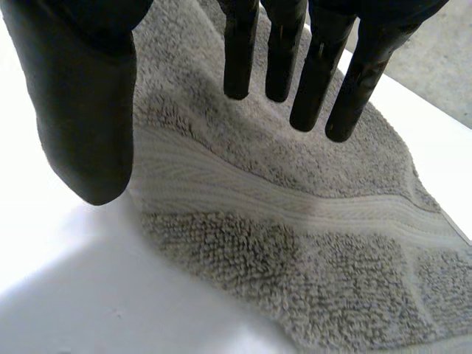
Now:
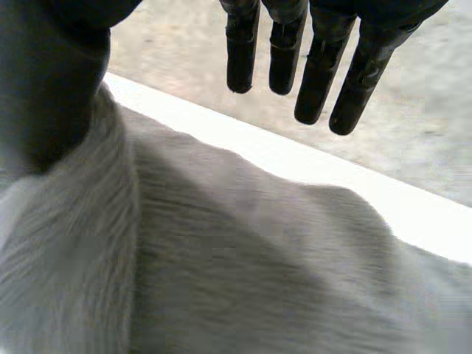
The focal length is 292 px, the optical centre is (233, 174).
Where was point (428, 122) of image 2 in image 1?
out of view
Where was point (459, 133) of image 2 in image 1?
out of view
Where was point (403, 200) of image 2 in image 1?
[451, 136]
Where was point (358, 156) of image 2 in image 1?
[428, 91]
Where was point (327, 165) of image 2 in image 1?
[391, 90]
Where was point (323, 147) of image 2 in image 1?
[396, 76]
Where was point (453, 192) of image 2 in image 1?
out of view
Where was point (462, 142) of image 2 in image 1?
out of view
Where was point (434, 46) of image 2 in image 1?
out of view
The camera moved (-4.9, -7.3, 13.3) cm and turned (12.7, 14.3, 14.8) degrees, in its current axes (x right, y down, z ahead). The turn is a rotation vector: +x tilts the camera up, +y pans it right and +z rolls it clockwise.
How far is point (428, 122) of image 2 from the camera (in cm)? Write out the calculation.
Match in image 1: out of view, so can't triangulate
Depth by eye: about 55.1 cm
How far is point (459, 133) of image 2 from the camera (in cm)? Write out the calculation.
Match in image 1: out of view, so can't triangulate
Depth by eye: about 54.2 cm
